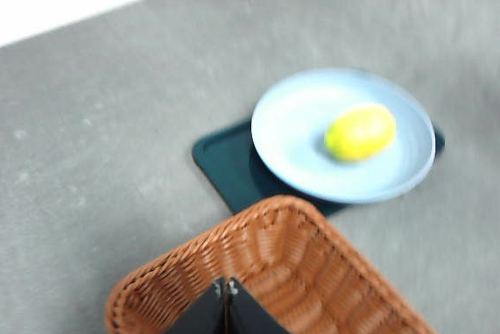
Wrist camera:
Query: After a pan to centre the lemon that goes twice as far as needed, on which side of centre does the lemon end up, right or left?
1. left
2. right
Result: 1
Query: If a slot were just wide enough for the plate at pixel (294,114) to pass through, could the lemon pass through it too?
1. yes
2. no
Result: 1
